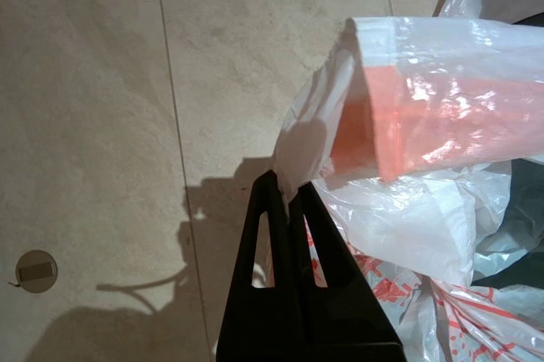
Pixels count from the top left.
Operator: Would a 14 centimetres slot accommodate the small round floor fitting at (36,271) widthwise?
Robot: Yes.
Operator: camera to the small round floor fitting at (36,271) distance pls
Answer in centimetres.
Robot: 47.3 centimetres.
